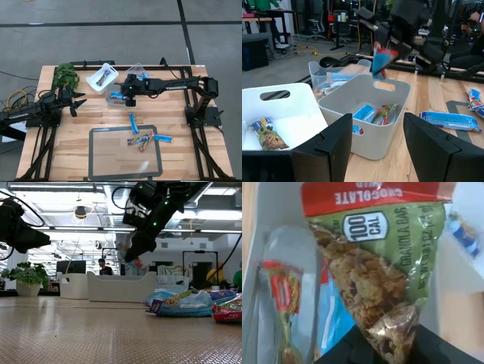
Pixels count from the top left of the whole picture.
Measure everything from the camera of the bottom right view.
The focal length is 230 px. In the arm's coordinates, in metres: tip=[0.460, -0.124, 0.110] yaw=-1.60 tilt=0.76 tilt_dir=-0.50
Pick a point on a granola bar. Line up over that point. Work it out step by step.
Granola bar: pixel (373, 257)
Spot straight below the gripper: (330, 331)
Offset right in the image ~ -0.024 m, after correcting for the viewing angle (in raw pixels, the point is right of the landing spot)
Offset up in the image ~ 0.013 m
Image right, in the arm's axes = (cos(yaw), sin(yaw)) = (cos(-1.60), sin(-1.60)) = (-0.029, -1.000)
Image up, in the arm's axes = (-sin(yaw), cos(yaw)) = (1.000, -0.029)
Move = offset right * image right + offset up * image up = -0.024 * (-0.029, -1.000) + 0.013 * (1.000, -0.029) = (0.014, 0.024) m
Goal = tip + move = (0.460, -0.124) + (0.014, 0.024) = (0.474, -0.100) m
Distance to move = sqrt(0.014**2 + 0.024**2) = 0.028 m
Lined up already (within 0.02 m)? 0.028 >= 0.02, so no
